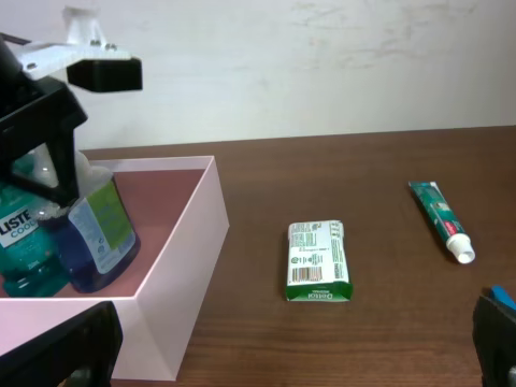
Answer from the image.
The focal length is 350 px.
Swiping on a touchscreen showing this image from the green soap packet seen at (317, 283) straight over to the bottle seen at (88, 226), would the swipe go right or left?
left

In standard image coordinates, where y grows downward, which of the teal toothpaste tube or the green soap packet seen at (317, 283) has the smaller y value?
the teal toothpaste tube

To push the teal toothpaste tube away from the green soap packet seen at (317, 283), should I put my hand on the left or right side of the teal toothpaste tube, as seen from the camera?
left

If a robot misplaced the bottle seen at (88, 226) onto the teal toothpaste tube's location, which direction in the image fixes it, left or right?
left

